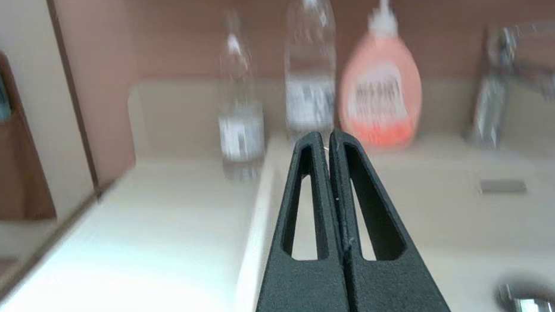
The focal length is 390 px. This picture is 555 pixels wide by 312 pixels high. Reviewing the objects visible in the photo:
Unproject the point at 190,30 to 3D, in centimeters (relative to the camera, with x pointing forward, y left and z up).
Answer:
(54.5, 12.1, 17.3)

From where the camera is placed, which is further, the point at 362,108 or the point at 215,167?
the point at 215,167

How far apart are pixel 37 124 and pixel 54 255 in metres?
0.270

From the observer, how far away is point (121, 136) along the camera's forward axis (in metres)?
0.614

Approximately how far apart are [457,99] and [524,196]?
0.162 m

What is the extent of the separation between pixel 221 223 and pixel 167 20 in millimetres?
291

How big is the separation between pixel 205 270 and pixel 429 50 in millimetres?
418

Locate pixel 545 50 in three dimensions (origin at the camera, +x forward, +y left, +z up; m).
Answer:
(0.530, -0.374, 0.148)

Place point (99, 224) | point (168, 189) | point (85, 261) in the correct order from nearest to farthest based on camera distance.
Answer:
point (85, 261)
point (99, 224)
point (168, 189)

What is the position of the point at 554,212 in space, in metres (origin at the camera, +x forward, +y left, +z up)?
(0.469, -0.343, -0.071)

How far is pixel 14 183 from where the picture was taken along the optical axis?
62.9 cm

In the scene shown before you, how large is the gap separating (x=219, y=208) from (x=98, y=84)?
273 mm

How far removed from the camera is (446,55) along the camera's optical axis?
1.784 ft

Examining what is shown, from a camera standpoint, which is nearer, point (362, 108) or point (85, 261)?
point (85, 261)

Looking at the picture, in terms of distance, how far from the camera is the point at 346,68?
491 millimetres

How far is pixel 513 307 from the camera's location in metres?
0.399

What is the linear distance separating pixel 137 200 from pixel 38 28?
27.5cm

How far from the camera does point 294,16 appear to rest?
17.56 inches

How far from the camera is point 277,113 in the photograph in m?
0.555

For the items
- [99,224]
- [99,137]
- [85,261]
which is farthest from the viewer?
[99,137]

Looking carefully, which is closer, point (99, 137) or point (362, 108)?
point (362, 108)

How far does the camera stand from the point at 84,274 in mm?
391

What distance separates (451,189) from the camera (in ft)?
1.563
